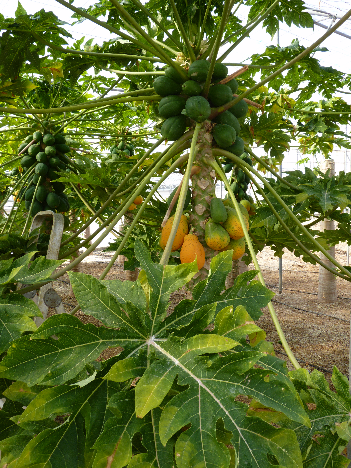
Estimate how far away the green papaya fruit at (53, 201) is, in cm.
238.1
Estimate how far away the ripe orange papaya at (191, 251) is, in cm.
124.7
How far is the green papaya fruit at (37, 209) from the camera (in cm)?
242.4
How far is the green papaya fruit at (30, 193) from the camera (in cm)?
247.1
